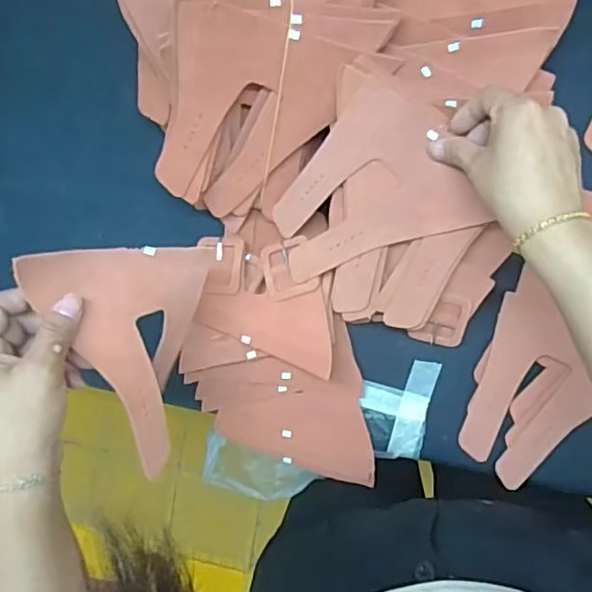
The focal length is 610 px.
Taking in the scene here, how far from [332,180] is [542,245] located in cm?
18.4

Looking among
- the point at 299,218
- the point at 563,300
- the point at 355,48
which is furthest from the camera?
the point at 299,218

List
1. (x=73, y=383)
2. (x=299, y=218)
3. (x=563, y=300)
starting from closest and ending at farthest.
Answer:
(x=563, y=300), (x=73, y=383), (x=299, y=218)

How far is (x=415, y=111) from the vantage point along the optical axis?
1.525 ft

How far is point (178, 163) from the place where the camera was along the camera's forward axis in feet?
1.610

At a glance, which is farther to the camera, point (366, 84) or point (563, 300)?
point (366, 84)

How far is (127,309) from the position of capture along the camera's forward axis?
424 mm

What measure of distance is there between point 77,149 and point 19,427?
33.8cm

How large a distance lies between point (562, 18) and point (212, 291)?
0.355m

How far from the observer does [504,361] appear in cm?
53.2

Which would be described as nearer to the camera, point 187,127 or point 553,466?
point 187,127

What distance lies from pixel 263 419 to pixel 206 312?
0.371ft

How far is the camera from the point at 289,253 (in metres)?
0.520

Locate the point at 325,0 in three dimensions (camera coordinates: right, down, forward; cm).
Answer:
(2.1, -21.3, 44.1)

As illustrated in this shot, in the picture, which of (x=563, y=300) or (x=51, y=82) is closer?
(x=563, y=300)

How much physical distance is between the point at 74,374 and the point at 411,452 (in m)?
0.307

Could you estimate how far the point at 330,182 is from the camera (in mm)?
498

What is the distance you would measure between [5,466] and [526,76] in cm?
45.2

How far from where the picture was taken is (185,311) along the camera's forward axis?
0.482 meters

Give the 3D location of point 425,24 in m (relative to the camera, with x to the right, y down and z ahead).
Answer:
(0.100, -0.209, 0.471)

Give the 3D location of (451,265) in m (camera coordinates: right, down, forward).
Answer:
(0.124, -0.024, 0.487)

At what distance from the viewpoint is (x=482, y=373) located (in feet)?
1.768

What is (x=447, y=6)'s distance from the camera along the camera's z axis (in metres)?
0.469
